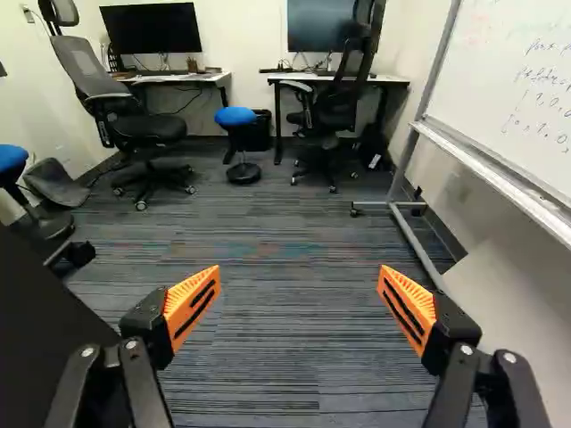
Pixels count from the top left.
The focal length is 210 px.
**Question:** Find the depth of the blue stool at (237,117).
(A) 0.44 m (B) 1.56 m (C) 1.02 m (D) 0.67 m
**Answer:** (B) 1.56 m

**Question:** Find the depth of the spot at pixel (179,342).
(A) 0.06 m (B) 0.13 m (C) 0.03 m (D) 0.01 m
**Answer:** (B) 0.13 m

**Question:** Find the depth of the spot at pixel (160,184).
(A) 1.90 m (B) 2.90 m
**Answer:** (A) 1.90 m

**Question:** Find the depth of the spot at pixel (517,40).
(A) 0.19 m (B) 0.63 m (C) 0.34 m
**Answer:** (B) 0.63 m

**Question:** Find the depth of the spot at pixel (202,196).
(A) 1.76 m (B) 1.07 m
**Answer:** (A) 1.76 m

**Question:** Find the depth of the spot at pixel (60,112).
(A) 3.37 m (B) 1.67 m
**Answer:** (B) 1.67 m

**Question:** closer to camera: the spot at pixel (289,308) or the spot at pixel (103,189)?
(A) the spot at pixel (289,308) (B) the spot at pixel (103,189)
**Answer:** (A) the spot at pixel (289,308)

**Question:** how far the spot at pixel (60,112) from the blue stool at (237,117)
(A) 2.41 m (B) 1.50 m
**Answer:** (B) 1.50 m

